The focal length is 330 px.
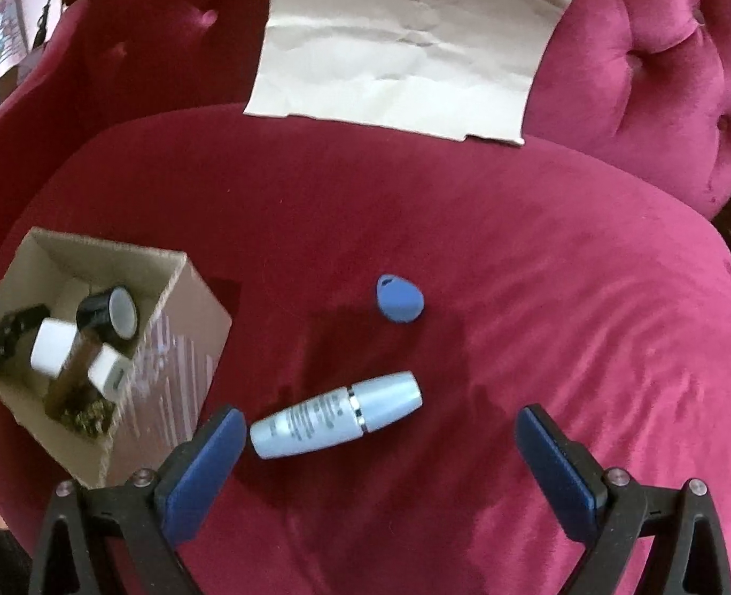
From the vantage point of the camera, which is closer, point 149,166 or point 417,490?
point 417,490

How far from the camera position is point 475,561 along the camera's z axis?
12.6 centimetres

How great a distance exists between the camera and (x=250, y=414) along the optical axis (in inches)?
6.66

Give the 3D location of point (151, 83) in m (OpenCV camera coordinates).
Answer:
(-0.340, -0.337, 0.352)

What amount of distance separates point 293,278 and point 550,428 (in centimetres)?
17.2

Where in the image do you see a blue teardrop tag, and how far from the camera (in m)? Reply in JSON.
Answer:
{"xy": [399, 299], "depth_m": 0.198}

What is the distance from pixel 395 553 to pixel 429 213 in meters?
0.225

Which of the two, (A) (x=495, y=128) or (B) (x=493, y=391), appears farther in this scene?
(A) (x=495, y=128)

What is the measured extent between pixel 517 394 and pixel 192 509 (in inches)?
6.80

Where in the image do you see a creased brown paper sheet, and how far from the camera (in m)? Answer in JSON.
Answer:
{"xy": [405, 48], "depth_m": 0.281}

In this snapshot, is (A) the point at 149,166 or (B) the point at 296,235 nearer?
(B) the point at 296,235

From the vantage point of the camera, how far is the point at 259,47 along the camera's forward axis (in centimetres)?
30.6

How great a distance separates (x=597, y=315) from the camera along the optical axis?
0.638 feet

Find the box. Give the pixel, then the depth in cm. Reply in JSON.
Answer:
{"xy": [191, 326], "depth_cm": 15.2}

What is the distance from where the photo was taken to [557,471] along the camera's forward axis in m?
0.071

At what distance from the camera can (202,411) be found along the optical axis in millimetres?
168

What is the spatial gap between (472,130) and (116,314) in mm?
349

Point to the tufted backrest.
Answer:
(656, 59)

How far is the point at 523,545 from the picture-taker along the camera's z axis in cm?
12.8

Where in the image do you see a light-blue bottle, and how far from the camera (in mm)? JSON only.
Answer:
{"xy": [335, 414], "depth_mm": 149}

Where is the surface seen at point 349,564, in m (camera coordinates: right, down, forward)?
(-0.010, 0.137, 0.129)

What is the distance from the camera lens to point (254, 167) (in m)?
0.272
